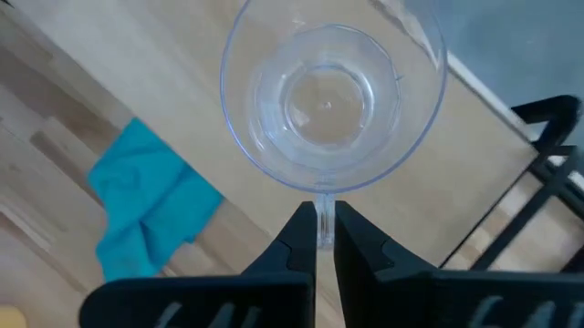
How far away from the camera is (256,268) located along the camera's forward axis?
0.200 ft

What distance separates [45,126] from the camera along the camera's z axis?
0.380 meters

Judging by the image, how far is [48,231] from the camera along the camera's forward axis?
37.6 cm

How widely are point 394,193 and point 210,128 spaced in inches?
6.18

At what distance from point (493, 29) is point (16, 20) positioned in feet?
4.577

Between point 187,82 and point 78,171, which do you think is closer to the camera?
point 187,82

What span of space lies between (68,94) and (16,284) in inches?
9.94

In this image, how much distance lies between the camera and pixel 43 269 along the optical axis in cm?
37.5

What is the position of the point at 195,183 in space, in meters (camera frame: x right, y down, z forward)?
(-0.127, 0.023, 0.368)

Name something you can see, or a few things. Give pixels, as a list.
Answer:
- small clear glass cup (333,105)

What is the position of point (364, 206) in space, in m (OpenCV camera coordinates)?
(0.053, 0.033, 0.236)

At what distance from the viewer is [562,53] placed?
1.129 metres

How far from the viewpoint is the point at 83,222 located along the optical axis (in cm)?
37.8

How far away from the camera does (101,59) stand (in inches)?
9.28

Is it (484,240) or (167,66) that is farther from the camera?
(484,240)

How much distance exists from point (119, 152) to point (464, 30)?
1265 millimetres

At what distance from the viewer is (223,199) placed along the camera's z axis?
0.384 m

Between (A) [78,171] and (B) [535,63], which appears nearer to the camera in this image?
(A) [78,171]
